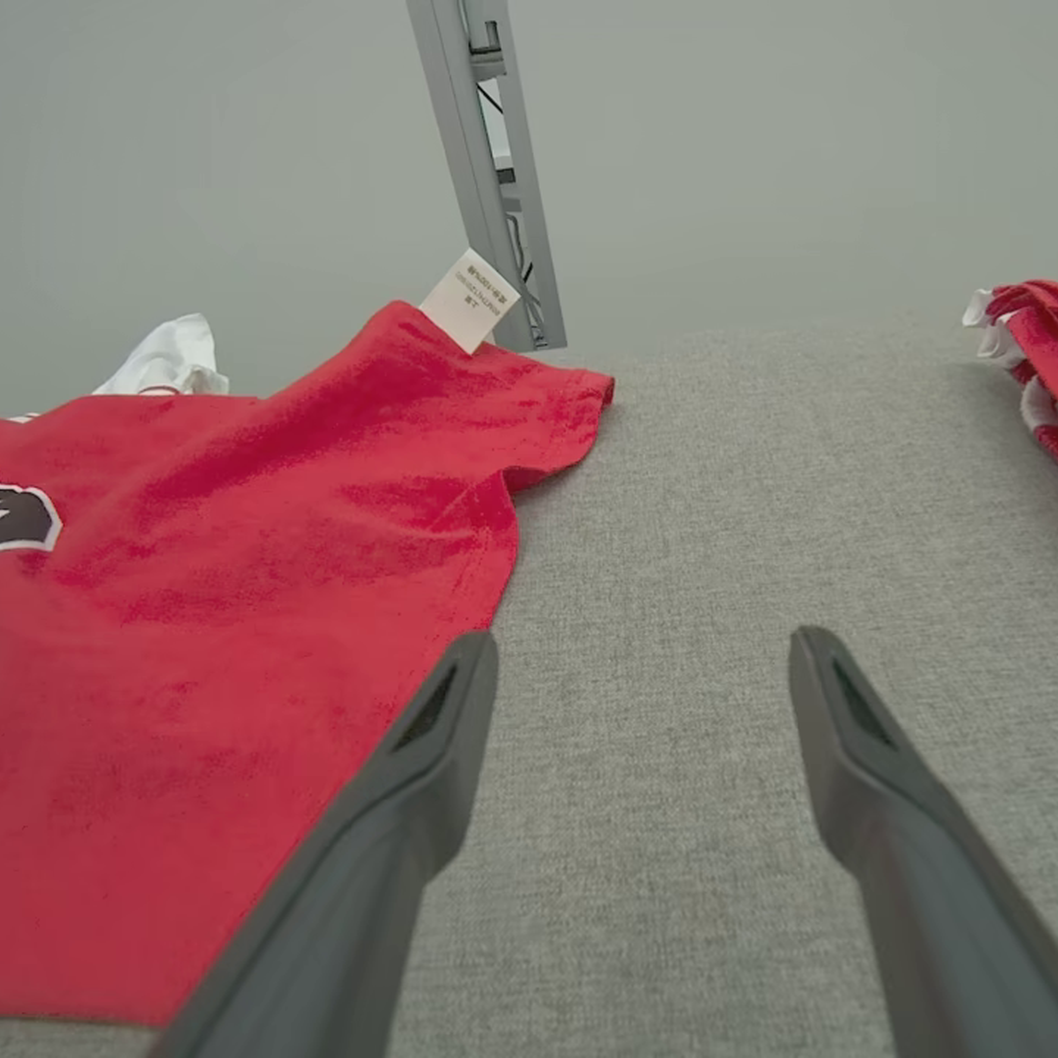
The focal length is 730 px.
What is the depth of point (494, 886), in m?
0.144
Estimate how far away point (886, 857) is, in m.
0.071
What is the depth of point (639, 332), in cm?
68.6
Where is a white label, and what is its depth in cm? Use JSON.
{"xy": [466, 303], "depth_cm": 28.1}
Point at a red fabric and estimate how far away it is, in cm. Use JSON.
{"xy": [16, 869], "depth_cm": 15.2}
